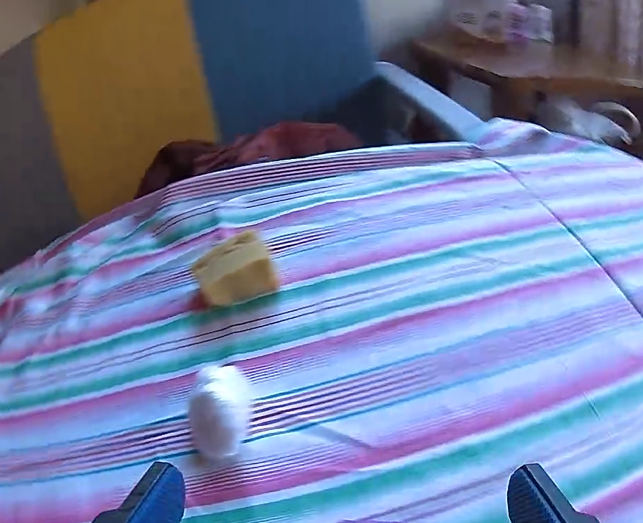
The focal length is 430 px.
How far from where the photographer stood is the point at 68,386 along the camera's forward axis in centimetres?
31.6

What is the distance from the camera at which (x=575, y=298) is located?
0.306 metres

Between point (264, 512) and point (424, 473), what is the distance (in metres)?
0.095

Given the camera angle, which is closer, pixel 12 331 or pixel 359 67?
pixel 12 331

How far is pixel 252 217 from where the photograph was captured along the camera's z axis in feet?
1.510

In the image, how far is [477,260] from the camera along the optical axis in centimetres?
35.8

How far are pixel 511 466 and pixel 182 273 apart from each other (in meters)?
0.333

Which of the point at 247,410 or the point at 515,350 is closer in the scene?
the point at 247,410

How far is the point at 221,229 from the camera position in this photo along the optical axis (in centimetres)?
44.4

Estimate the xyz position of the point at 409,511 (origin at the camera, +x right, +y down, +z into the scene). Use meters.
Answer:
(0.047, 0.133, 0.201)

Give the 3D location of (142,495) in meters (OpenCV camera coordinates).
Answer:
(-0.045, 0.054, 0.087)

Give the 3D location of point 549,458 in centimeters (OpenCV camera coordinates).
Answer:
(13.4, 11.0, 20.8)

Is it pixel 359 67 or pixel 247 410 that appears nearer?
pixel 247 410

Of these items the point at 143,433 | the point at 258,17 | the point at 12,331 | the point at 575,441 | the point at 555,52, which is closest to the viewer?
the point at 575,441

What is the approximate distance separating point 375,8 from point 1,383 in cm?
122.7

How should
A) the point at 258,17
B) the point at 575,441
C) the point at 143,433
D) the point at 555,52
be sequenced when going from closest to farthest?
the point at 575,441, the point at 143,433, the point at 258,17, the point at 555,52

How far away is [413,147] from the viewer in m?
0.544

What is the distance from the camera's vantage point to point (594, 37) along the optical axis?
105.8cm

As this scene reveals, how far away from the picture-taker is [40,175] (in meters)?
0.876

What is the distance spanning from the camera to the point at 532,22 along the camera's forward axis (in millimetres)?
1037

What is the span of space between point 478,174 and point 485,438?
332mm

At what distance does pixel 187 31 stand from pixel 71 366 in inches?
30.39

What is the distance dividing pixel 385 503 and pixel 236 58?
0.898 meters
